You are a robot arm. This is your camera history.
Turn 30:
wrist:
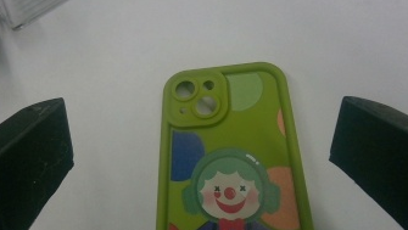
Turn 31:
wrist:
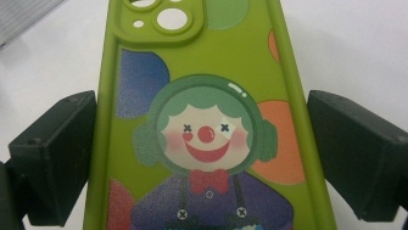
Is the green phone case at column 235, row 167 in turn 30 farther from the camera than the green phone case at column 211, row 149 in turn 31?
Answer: yes
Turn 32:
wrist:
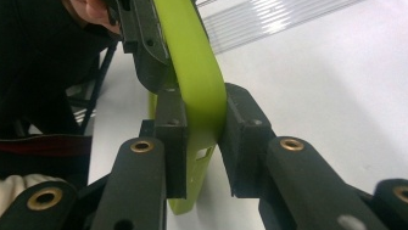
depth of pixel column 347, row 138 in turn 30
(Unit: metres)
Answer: 0.085 m
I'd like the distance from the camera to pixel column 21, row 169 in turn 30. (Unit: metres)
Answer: 0.060 m
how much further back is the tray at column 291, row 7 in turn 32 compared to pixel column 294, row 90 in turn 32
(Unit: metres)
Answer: 0.079 m
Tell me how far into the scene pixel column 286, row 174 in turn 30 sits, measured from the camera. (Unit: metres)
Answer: 0.137 m
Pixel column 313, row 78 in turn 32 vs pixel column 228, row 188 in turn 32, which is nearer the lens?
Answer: pixel column 228, row 188 in turn 32
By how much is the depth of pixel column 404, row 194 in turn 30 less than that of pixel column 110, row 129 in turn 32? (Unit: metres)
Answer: 0.248 m
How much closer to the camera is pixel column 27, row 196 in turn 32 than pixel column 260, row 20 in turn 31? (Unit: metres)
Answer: 0.048 m
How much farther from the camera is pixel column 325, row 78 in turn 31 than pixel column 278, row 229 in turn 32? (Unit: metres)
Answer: 0.083 m
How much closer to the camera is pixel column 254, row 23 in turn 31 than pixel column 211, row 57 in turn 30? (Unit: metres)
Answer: 0.086 m
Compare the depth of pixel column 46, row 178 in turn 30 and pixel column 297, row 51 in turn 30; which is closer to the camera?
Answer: pixel column 46, row 178 in turn 30
